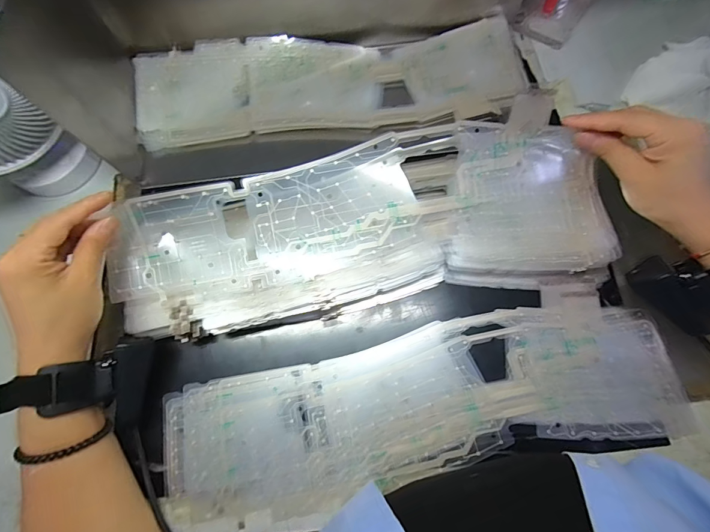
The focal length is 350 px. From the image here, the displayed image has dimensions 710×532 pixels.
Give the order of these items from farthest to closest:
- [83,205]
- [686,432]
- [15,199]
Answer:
[15,199] > [686,432] > [83,205]

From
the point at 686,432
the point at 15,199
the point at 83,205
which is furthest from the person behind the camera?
the point at 15,199

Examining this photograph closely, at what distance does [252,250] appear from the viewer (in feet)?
1.061

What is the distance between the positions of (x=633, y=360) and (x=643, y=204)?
0.468 feet

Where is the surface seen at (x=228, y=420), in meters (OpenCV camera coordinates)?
(-0.117, 0.144, 0.326)

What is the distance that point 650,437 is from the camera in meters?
0.304

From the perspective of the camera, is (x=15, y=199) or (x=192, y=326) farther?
(x=15, y=199)

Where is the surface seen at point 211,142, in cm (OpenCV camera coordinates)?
(-17.2, -14.8, 42.0)

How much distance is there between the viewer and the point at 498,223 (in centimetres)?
33.3

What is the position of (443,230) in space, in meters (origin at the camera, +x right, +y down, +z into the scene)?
(0.085, -0.034, 0.337)

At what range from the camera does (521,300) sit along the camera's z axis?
13.55 inches

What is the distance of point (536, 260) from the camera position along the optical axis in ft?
1.060

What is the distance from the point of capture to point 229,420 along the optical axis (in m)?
0.326

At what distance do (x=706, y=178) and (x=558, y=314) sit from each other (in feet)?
0.494

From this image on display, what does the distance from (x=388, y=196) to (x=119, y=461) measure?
12.51 inches

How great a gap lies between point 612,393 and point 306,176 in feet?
1.111

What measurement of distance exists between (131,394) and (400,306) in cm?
25.4

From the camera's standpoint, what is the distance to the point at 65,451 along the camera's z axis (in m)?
0.256

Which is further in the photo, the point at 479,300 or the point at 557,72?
the point at 557,72

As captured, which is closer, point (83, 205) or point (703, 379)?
point (83, 205)

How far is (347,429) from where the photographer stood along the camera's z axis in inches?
12.48

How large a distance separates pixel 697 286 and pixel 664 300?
0.028m

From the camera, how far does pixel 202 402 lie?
33.2cm
